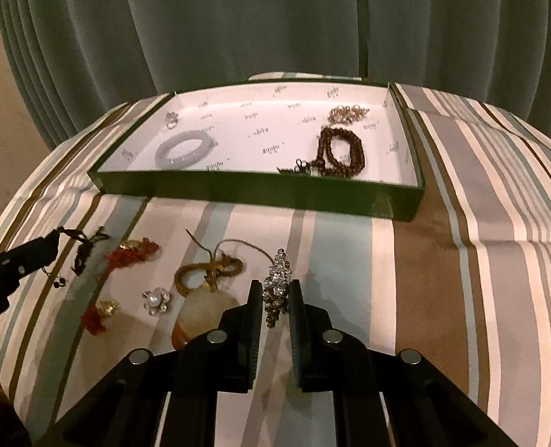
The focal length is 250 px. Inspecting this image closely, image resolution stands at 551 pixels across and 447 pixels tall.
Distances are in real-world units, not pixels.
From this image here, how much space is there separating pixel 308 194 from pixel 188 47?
70.9 cm

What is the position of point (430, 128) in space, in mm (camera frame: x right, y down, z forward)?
(190, -118, 255)

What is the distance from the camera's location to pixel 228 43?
572 mm

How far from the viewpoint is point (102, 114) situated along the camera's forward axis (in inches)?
30.04

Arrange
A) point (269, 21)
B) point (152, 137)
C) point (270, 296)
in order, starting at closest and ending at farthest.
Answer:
point (270, 296) → point (152, 137) → point (269, 21)

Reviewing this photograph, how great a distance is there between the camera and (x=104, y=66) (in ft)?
2.02

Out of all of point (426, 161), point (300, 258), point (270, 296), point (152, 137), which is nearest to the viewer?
point (270, 296)

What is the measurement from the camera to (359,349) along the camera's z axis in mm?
70

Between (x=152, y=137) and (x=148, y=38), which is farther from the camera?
(x=148, y=38)

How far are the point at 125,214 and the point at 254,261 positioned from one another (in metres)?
0.15

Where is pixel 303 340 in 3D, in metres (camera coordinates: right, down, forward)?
(0.009, 0.039, 0.078)

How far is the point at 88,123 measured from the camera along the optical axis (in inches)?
30.12

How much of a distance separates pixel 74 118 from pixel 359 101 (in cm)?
105.2

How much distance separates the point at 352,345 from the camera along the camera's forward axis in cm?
7.2

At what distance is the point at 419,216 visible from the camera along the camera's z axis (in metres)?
0.17

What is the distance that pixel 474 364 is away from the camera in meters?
0.10

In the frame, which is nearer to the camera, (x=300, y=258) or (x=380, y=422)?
(x=380, y=422)

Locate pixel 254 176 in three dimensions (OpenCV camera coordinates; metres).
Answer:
(-0.014, -0.033, 0.176)

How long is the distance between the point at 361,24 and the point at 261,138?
1.685ft

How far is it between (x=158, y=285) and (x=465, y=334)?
21.0cm

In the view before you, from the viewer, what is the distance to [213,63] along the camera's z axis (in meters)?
0.63

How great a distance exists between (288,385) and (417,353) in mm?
78

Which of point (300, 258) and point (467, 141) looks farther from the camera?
point (467, 141)
